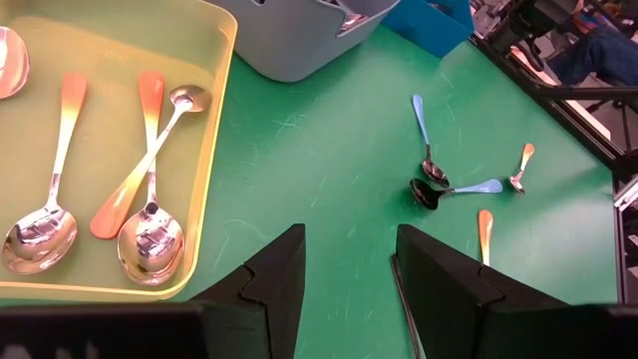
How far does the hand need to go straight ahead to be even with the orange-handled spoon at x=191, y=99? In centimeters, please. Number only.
20.2
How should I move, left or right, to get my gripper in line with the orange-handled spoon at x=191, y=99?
left
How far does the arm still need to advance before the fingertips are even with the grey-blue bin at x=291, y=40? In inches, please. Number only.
9.4
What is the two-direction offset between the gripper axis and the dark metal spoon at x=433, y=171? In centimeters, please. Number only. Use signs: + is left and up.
(-12.5, -6.6)
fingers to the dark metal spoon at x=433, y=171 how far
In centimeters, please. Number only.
31.4
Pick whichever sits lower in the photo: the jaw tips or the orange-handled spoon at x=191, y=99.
the jaw tips
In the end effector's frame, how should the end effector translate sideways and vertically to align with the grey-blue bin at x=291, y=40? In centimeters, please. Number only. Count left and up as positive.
(4.0, 7.8)
